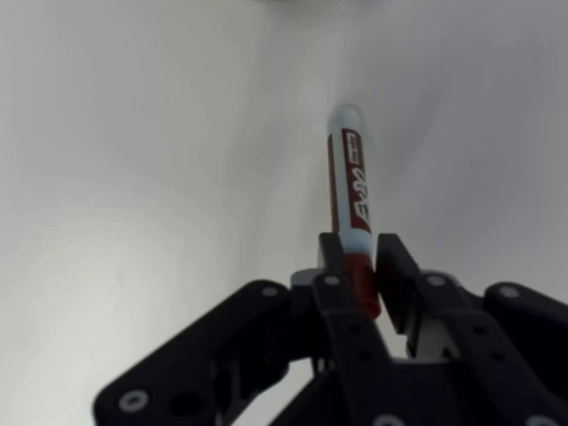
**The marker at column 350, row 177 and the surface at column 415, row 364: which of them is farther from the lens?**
the marker at column 350, row 177

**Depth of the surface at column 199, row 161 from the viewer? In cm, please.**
24.5cm

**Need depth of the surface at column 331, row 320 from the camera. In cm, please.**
10.1cm

